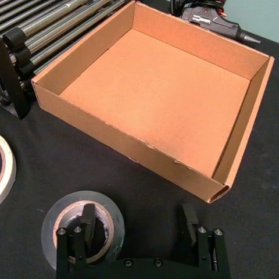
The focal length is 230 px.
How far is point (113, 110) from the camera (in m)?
0.254
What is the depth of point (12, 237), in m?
0.176
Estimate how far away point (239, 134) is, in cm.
21.9
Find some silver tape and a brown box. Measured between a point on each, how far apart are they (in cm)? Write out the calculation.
Silver tape: pixel (114, 210), depth: about 18.2 cm
Brown box: pixel (156, 94), depth: about 27.5 cm
Gap across the image: about 12.1 cm
Depth gap = 27.5 - 18.2 = 9.3 cm
Straight-line distance = sqrt(gap across the image^2 + depth gap^2) = sqrt(12.1^2 + 9.3^2) = 15.3 cm
